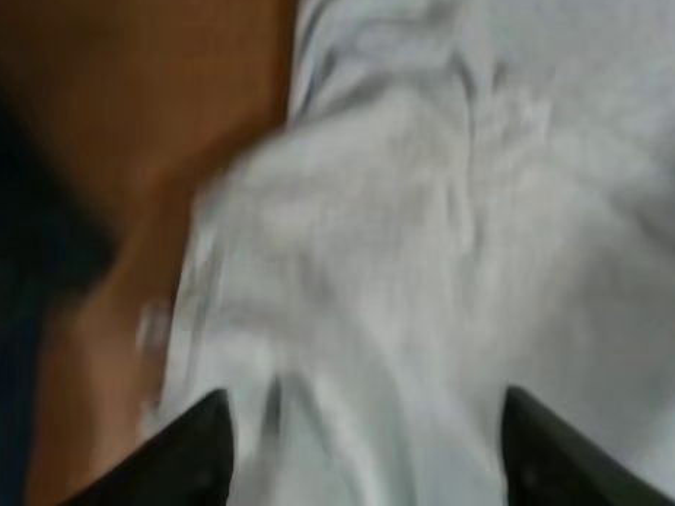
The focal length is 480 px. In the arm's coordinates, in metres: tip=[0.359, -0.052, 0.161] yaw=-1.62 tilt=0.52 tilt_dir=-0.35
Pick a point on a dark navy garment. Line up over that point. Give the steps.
Dark navy garment: pixel (5, 250)
Where the gripper would land: (316, 317)
Gap right in the picture ≈ -0.131 m
Gap up in the picture ≈ 0.034 m
Picture right, in the arm's axes = (cos(yaw), sin(yaw)) = (cos(-1.62), sin(-1.62)) = (-0.049, -0.999)
Picture up, in the arm's axes = (-sin(yaw), cos(yaw)) = (0.999, -0.049)
Move = gap right × picture right + gap up × picture up = -0.131 × (-0.049, -0.999) + 0.034 × (0.999, -0.049) = (0.040, 0.129) m
Goal = tip + move = (0.359, -0.052) + (0.040, 0.129) = (0.399, 0.077) m
Length of the move = √(0.040² + 0.129²) = 0.135 m
Lined up to begin with (within 0.02 m)? 0.135 ≥ 0.02, so no
